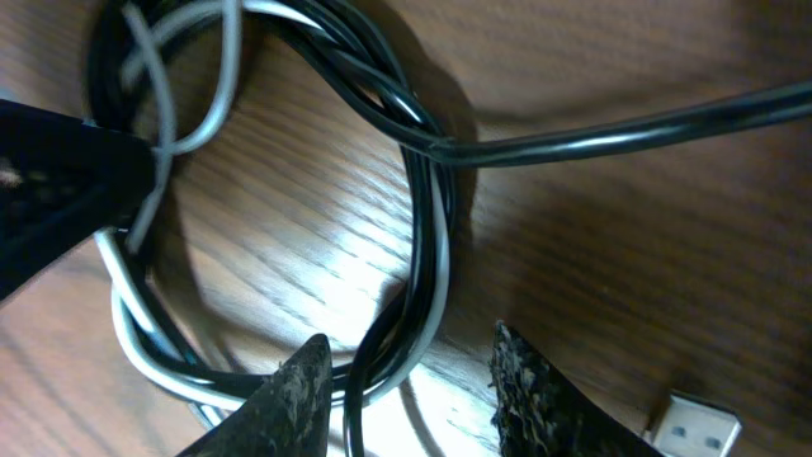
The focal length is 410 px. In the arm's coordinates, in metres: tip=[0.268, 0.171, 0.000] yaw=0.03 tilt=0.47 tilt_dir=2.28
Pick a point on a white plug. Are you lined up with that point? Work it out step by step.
White plug: at (694, 432)
Spot straight below the gripper: (406, 371)
Error right in the picture: about 0.063 m
Error up in the picture: about -0.008 m
Picture right, in the arm's axes = (cos(yaw), sin(yaw)) = (cos(0.03), sin(0.03)) = (1.000, 0.030)
Picture up, in the arm's axes = (-sin(yaw), cos(yaw)) = (-0.030, 1.000)
Move = error right * picture right + error up * picture up = 0.063 * (1.000, 0.030) + (-0.008) * (-0.030, 1.000) = (0.063, -0.006) m
New position = tip + move = (0.268, 0.171) + (0.063, -0.006) = (0.331, 0.165) m
Distance to move = sqrt(0.063^2 + (-0.006)^2) = 0.063 m
Lined up (within 0.02 m)? 0.063 >= 0.02, so no
